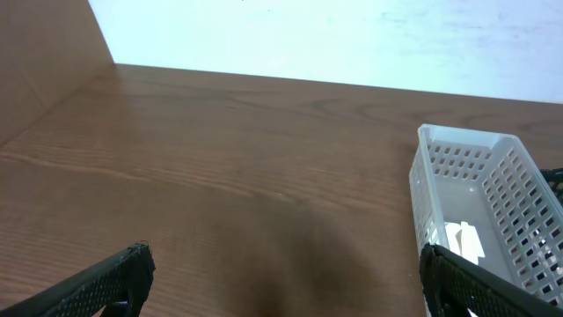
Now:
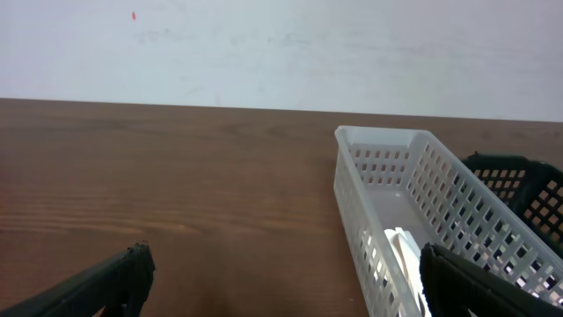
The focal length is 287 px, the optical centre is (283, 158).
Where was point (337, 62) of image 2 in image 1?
[432, 43]
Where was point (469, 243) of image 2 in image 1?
[531, 250]
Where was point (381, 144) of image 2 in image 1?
[463, 143]
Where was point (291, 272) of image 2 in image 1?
[363, 244]
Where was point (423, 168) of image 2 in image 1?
[502, 171]
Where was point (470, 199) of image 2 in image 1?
[541, 213]
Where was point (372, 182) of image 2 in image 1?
[447, 175]
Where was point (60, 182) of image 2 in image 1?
[191, 147]
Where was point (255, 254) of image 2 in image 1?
[336, 225]
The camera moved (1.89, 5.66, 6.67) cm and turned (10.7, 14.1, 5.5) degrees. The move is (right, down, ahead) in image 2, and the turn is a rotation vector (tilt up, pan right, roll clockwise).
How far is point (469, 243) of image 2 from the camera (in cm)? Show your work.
Match in image 1: (531, 250)
Lens distortion: small
With the camera's turn undone = (531, 250) rotated by (-10.7, -14.1, -5.5) degrees = (448, 273)
Shift in y = 273 - 243 = 30 px
Pixels from centre = 273 - 158 = 115 px
Depth = (focal length * move down - pixels from centre * move ahead) / shift = (287 * 5.66 - 115 * 6.67) / 30 = (1624.42 - 767.05) / 30 = 857.37 / 30 = 28.6 cm
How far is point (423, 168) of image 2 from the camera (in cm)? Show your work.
Match in image 1: (502, 171)
Lens distortion: small
With the camera's turn undone = (502, 171) rotated by (-10.7, -14.1, -5.5) degrees = (412, 205)
Shift in y = 205 - 168 = 37 px
Pixels from centre = 205 - 158 = 47 px
Depth = (focal length * move down - pixels from centre * move ahead) / shift = (287 * 5.66 - 47 * 6.67) / 37 = (1624.42 - 313.49) / 37 = 1310.93 / 37 = 35.4 cm
